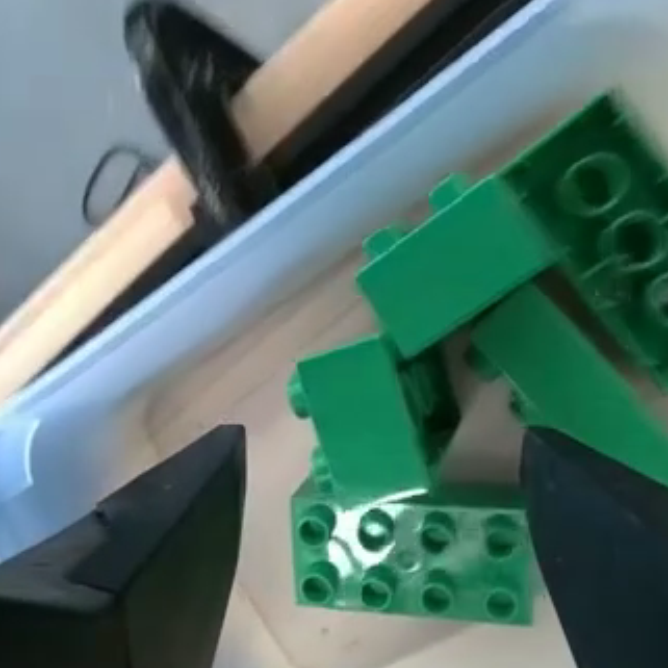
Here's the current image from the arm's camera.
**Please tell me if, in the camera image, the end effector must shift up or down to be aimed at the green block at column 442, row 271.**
up

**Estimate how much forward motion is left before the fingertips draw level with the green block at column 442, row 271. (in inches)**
0.9

